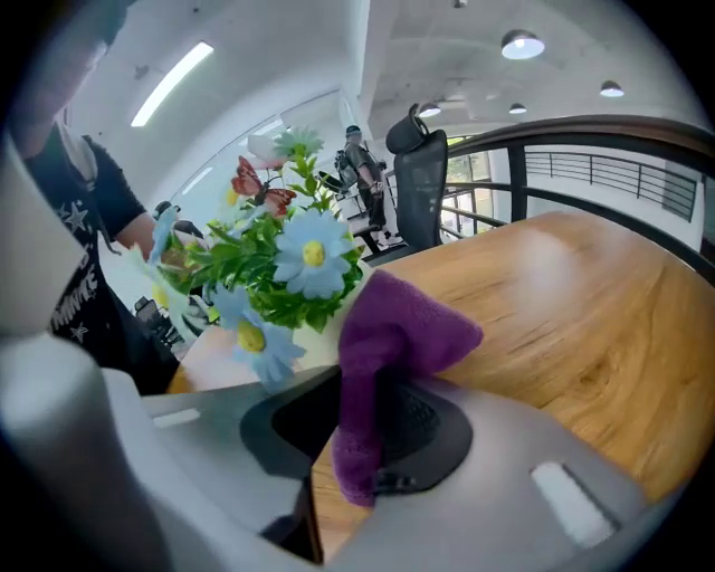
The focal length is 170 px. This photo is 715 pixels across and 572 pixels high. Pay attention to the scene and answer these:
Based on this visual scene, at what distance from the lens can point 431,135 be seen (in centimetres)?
48.7

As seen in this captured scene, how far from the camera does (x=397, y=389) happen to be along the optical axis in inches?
3.01

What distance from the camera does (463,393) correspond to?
5.8 cm

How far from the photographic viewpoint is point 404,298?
3.96 inches

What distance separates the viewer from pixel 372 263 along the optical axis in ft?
1.97

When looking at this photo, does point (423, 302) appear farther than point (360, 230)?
No

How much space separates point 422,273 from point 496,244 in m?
0.14

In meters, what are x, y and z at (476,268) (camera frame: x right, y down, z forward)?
(0.152, -0.018, 0.197)

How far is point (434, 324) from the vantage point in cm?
9.6

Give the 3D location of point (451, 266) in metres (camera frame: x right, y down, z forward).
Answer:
(0.128, -0.022, 0.221)

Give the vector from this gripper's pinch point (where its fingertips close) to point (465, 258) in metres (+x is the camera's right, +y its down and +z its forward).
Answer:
(0.160, -0.087, 0.117)

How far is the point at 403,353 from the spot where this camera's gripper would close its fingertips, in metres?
0.04

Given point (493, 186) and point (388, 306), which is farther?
point (493, 186)

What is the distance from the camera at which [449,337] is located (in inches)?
3.64

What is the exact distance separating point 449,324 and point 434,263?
16.8 cm

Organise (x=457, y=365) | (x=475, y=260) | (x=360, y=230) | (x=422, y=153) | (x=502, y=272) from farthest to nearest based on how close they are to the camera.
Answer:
(x=360, y=230)
(x=422, y=153)
(x=475, y=260)
(x=502, y=272)
(x=457, y=365)

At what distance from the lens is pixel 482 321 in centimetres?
13.6

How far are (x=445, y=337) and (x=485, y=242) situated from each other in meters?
0.23

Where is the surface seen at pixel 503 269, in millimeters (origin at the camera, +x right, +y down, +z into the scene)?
(179, -15, 174)

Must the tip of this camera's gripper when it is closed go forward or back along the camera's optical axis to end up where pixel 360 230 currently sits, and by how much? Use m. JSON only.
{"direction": "forward", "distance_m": 0.955}

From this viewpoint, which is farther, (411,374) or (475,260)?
(475,260)

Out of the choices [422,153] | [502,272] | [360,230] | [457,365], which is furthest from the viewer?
[360,230]

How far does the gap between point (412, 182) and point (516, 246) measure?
2.223 ft

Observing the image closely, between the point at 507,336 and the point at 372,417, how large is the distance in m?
0.12

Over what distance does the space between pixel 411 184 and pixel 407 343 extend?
85.7 cm

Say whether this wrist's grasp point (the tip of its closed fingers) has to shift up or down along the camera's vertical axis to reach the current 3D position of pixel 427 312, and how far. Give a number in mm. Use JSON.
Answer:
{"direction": "up", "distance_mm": 35}

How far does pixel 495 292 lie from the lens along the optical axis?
15.4 cm
